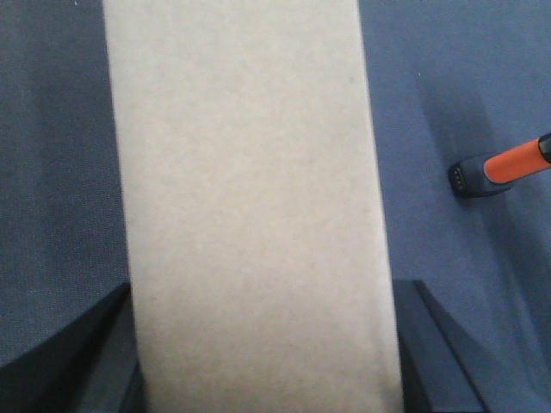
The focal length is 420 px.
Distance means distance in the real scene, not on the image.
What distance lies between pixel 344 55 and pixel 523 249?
0.517 m

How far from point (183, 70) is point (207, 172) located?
0.065 ft

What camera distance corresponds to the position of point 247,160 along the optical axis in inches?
3.10

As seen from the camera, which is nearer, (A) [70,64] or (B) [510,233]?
(A) [70,64]

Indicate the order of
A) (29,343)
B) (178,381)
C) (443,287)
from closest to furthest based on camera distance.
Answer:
1. (178,381)
2. (29,343)
3. (443,287)

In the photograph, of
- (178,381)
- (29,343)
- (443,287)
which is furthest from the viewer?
(443,287)

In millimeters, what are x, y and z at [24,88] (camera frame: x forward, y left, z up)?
(348, 196, 83)

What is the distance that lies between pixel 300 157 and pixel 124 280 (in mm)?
293

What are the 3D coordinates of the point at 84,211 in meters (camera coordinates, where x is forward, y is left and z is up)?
(0.339, 0.144, -0.017)

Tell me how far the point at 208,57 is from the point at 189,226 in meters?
0.032

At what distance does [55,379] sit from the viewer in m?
0.066

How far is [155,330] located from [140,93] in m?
0.044

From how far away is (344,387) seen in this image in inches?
2.96

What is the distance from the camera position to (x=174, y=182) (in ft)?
0.257

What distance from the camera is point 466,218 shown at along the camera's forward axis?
0.484 m

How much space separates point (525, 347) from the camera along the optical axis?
466mm

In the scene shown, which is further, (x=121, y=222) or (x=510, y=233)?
(x=510, y=233)

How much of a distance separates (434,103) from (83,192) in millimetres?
403

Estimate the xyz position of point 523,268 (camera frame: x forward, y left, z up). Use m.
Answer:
(0.496, -0.296, -0.090)

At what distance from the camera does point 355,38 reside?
0.084 m

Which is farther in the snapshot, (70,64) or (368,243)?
(70,64)

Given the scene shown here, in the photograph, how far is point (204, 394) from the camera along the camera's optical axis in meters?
0.076

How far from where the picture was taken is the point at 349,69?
82 millimetres
